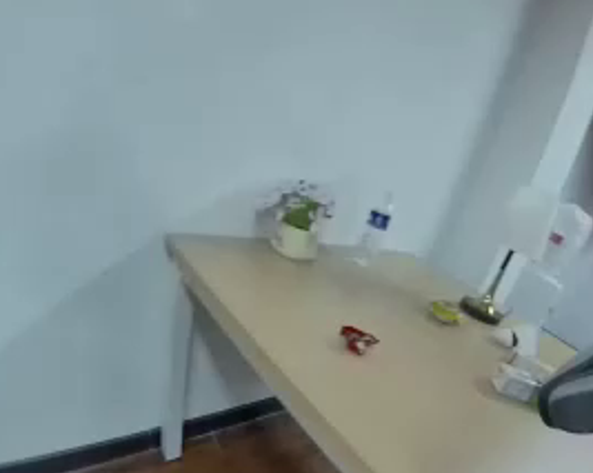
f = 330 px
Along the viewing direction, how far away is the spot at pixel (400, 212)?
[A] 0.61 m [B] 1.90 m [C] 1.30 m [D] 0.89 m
C
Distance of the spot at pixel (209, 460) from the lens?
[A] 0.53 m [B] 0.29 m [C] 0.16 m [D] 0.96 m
D
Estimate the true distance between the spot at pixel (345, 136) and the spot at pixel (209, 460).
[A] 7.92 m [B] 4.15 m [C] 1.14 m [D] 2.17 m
C
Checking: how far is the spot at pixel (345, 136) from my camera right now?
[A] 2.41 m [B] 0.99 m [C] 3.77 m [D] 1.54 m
B
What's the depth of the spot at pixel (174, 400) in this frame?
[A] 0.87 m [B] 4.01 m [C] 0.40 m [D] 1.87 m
A
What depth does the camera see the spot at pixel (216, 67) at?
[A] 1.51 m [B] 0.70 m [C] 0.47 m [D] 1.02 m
B
